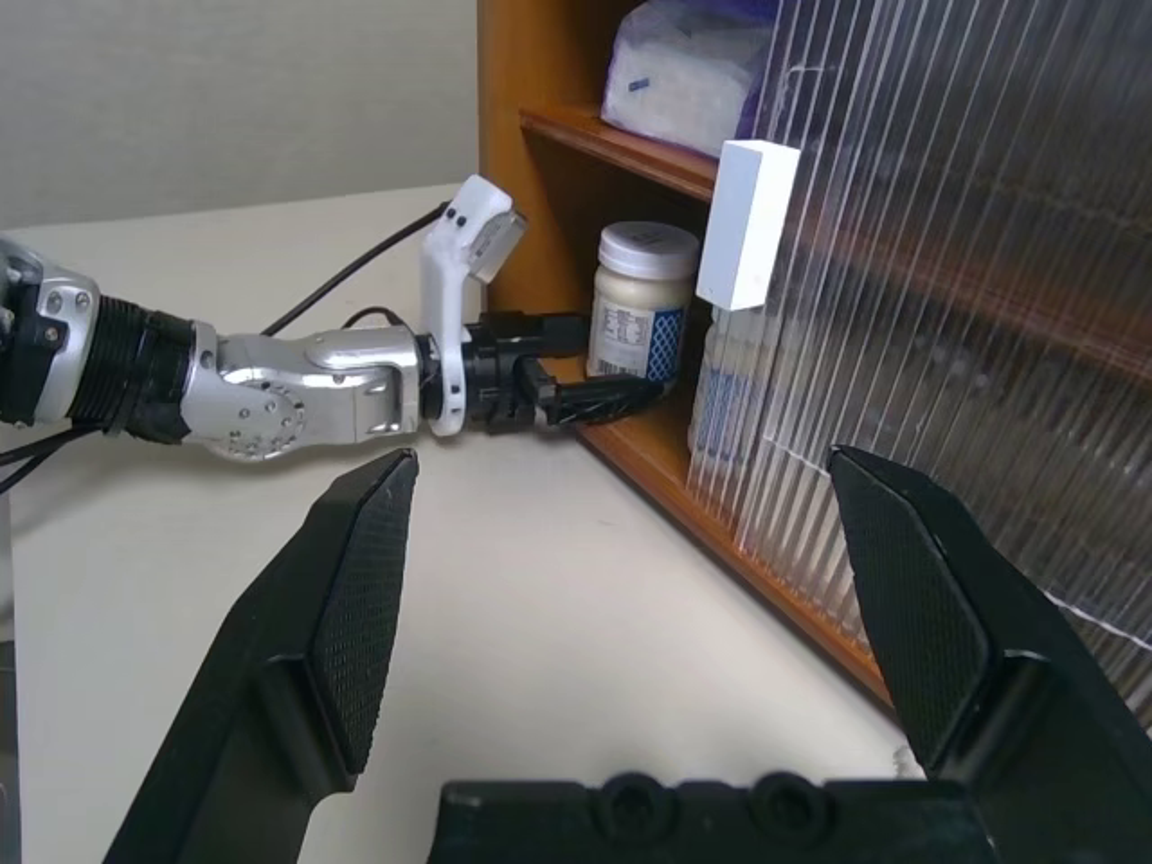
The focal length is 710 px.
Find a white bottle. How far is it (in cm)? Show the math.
Pixel: (650, 260)
Opposite edges: (634, 373), (653, 223)
Apparent size = √((653 - 634)² + (373 - 223)²) = 151 px
True size ≈ 7.9 cm
Depth = focal length · true size / apparent size = 710 · 7.9 / 151 = 37.1 cm
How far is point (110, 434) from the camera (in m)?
0.301
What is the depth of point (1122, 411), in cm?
18.1
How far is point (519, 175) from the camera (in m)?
0.395
